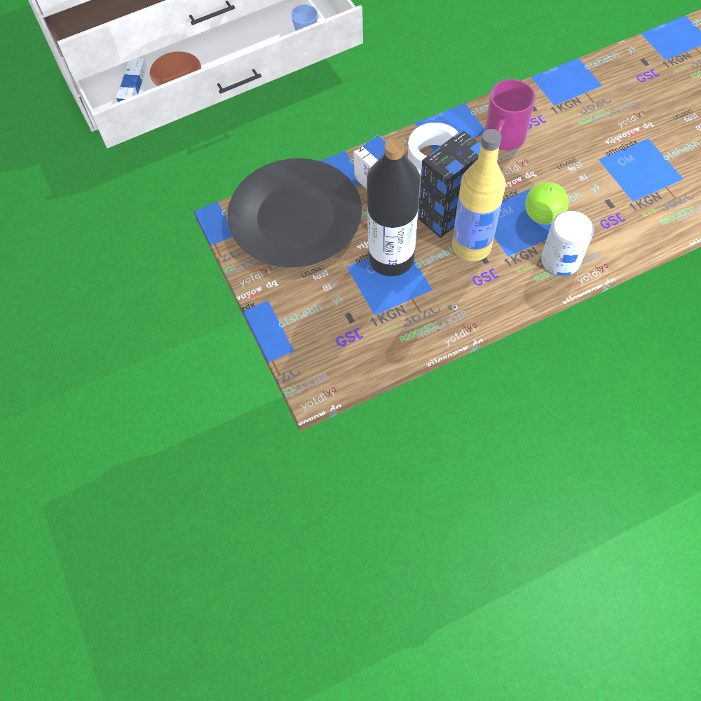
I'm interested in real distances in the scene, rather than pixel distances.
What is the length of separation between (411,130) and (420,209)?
9.24 inches

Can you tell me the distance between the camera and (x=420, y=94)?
2.617m

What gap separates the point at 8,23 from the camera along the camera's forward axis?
2.832 m

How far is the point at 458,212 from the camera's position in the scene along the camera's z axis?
142.3 centimetres

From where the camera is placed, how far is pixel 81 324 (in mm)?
2261

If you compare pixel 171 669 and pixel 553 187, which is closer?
pixel 553 187

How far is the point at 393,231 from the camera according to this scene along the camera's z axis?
1.373m

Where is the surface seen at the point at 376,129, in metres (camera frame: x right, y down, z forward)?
(0.084, -0.710, 2.556)

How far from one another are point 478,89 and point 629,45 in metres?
0.908

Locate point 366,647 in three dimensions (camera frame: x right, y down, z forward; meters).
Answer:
(0.037, 0.688, 1.844)

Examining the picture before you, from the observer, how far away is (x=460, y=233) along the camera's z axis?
4.769ft

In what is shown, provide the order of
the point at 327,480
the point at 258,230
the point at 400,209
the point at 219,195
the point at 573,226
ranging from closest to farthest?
the point at 400,209, the point at 573,226, the point at 258,230, the point at 327,480, the point at 219,195

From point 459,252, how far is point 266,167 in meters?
0.429

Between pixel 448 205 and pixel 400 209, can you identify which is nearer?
pixel 400 209

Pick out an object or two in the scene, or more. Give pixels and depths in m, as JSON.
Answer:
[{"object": "box", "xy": [445, 181], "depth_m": 1.391}, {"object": "bottle", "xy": [392, 211], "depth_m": 1.322}]

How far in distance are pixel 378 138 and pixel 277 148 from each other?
105.0 centimetres

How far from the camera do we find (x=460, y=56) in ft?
8.829

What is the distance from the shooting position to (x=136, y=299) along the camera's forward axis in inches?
90.25
